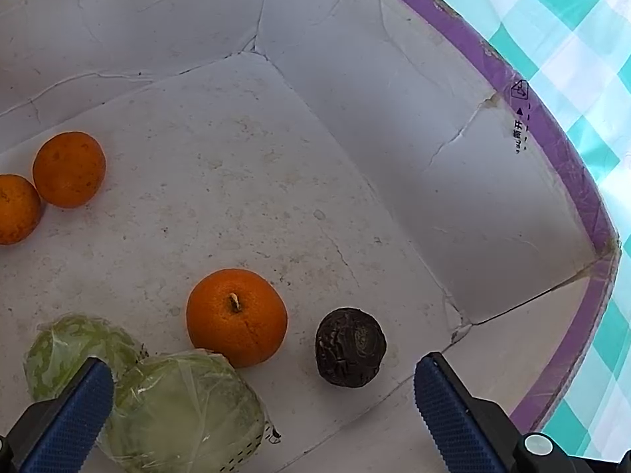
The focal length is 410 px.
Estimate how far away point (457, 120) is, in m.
0.173
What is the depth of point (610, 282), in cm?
10.4
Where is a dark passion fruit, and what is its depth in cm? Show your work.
Location: (351, 346)
Opposite edges: (351, 307), (351, 388)
Apparent span = 388 - 307 = 81 px
Actual span ~ 3.8 cm
Distance from the camera = focal length * actual span / apparent span = 410 * 3.8 / 81 = 19.2 cm
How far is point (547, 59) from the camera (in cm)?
27.4
